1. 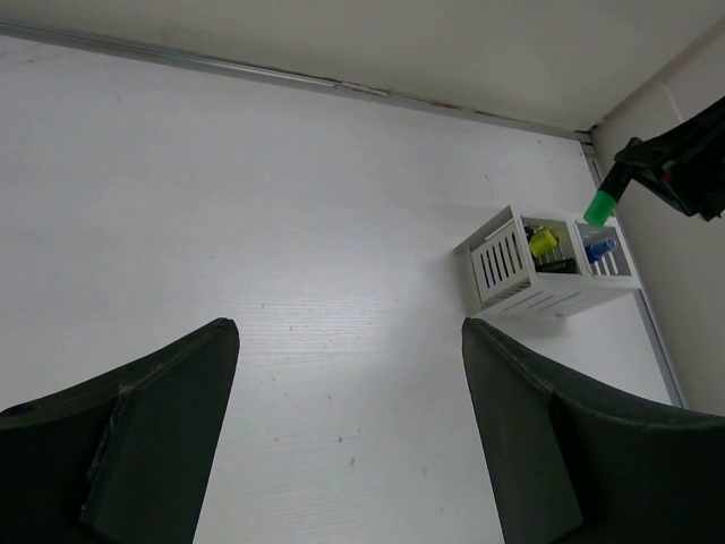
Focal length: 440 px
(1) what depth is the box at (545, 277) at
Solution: ~51.6 centimeters
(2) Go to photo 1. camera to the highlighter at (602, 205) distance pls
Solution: ~46.1 centimeters
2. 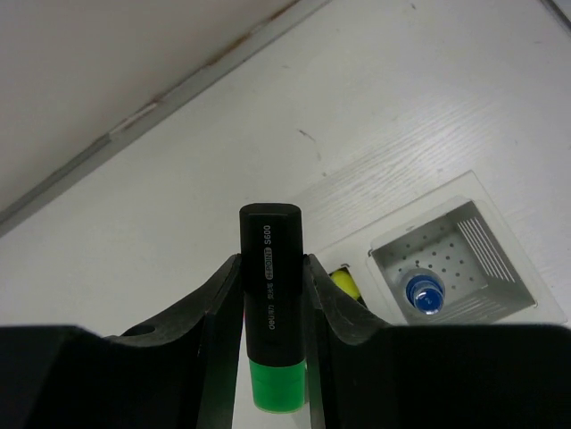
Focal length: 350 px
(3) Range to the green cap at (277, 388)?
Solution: ~15.7 centimeters
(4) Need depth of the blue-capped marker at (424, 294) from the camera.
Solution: ~21.2 centimeters
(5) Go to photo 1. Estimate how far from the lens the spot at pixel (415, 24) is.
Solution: ~61.6 centimeters
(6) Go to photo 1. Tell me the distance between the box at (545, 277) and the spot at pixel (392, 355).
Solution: ~20.4 centimeters
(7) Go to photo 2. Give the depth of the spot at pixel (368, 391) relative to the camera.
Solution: ~4.2 centimeters
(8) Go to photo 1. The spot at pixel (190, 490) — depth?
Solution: ~10.9 centimeters
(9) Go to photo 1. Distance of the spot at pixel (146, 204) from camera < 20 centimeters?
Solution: No
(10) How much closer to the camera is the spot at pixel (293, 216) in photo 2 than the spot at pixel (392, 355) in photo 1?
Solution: 41.1 centimeters
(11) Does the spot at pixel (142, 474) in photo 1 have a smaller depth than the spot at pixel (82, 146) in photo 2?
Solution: Yes
